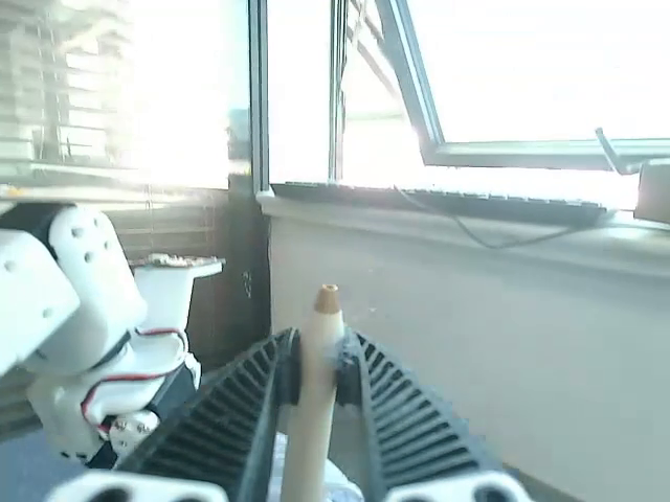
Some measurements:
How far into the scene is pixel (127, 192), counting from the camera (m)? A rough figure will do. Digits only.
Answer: 0.71
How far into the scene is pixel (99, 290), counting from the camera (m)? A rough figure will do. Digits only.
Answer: 0.21
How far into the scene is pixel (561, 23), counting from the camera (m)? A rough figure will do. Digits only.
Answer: 0.77
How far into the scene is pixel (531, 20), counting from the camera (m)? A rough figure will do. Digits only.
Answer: 0.81
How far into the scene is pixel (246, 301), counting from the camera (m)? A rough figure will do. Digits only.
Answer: 0.85
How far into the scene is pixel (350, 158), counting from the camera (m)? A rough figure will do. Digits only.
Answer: 1.02
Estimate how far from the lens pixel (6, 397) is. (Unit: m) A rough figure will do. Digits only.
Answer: 0.64
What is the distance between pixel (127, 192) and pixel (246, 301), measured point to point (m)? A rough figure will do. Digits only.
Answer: 0.27
